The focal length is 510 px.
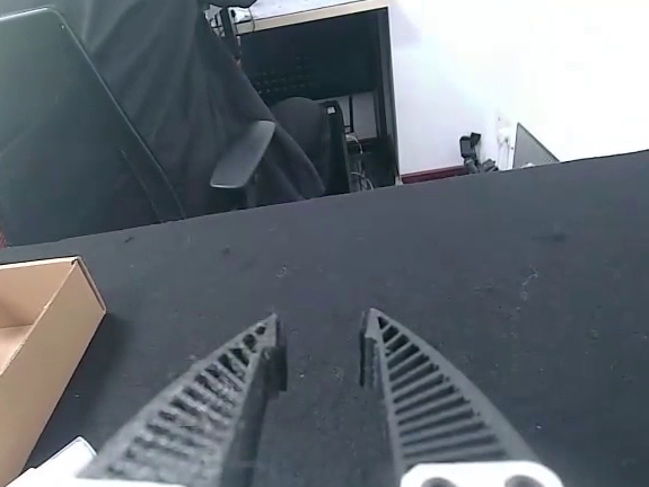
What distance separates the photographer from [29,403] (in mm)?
277

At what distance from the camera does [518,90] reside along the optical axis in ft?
3.565

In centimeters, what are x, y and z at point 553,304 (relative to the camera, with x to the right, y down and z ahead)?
(13.5, 3.6, 30.4)

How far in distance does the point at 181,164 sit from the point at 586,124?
2.081 feet

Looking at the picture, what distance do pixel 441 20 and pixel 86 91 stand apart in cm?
97.9

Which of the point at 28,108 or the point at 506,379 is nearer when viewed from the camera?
the point at 506,379

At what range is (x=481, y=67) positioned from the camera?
1.303m

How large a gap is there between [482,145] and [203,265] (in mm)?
1152

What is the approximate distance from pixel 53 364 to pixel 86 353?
1.27 inches

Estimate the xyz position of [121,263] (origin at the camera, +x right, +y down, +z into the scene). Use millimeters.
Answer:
(-160, 16, 406)

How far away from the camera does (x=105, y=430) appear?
282mm

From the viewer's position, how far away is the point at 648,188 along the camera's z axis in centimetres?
37.8

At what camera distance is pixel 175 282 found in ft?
1.236

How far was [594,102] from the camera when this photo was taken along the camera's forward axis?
0.797 metres

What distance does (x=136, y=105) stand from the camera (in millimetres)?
606

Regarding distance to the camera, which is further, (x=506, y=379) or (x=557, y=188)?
(x=557, y=188)

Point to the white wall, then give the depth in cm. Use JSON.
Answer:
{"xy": [557, 61], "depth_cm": 89.8}

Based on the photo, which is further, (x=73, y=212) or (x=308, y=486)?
(x=73, y=212)
